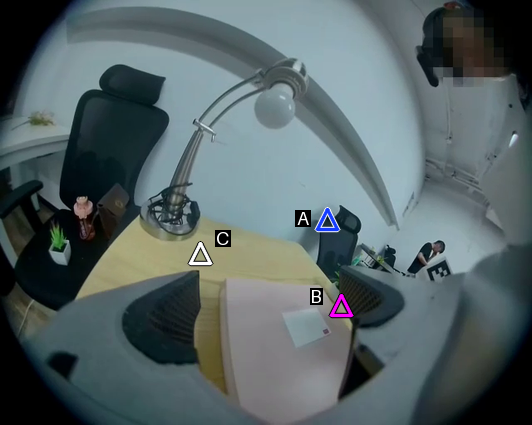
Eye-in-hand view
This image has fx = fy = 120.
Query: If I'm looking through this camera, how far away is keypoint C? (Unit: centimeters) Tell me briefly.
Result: About 24.6 cm.
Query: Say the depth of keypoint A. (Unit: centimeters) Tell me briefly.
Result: 95.2 cm.
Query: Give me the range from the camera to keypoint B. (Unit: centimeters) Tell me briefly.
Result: Close to 30.2 cm.
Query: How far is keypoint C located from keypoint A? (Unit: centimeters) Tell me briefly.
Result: About 94.3 cm.
